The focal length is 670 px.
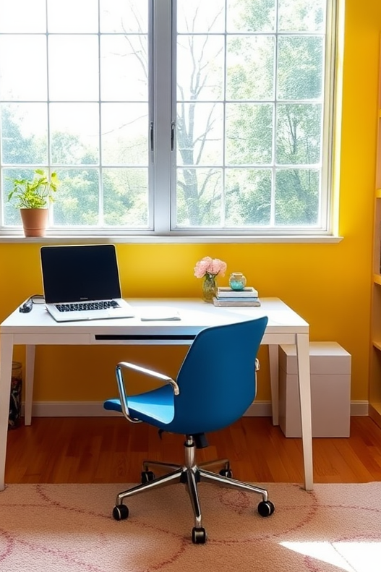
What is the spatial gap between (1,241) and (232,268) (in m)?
1.36

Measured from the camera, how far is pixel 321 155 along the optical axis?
401 cm

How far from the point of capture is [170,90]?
154 inches

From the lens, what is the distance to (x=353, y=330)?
403 cm

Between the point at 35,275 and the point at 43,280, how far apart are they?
571 millimetres

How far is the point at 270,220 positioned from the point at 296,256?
0.27 metres

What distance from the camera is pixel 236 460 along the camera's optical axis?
10.9 feet

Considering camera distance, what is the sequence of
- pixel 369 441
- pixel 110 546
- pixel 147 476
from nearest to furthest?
pixel 110 546, pixel 147 476, pixel 369 441

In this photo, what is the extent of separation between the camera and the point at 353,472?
3.21 meters

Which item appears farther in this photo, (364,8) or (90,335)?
(364,8)

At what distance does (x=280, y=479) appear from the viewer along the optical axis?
3117 mm

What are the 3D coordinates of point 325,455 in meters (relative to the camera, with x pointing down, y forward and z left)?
(0.85, 3.41, -0.68)

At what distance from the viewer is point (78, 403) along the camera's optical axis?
4.01 m

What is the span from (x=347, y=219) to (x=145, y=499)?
200 centimetres

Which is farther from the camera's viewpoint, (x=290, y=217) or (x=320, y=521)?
(x=290, y=217)

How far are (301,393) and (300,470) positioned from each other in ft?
1.55

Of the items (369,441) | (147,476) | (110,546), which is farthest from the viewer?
(369,441)

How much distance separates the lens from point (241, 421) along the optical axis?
13.0 feet

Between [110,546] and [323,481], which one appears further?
[323,481]

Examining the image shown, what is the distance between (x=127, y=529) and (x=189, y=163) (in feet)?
7.10

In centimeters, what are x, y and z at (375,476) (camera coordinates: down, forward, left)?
(88, 317, -86)

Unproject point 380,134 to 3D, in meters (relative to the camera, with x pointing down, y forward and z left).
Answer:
(-0.87, 3.86, -1.09)

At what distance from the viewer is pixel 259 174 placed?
4016mm
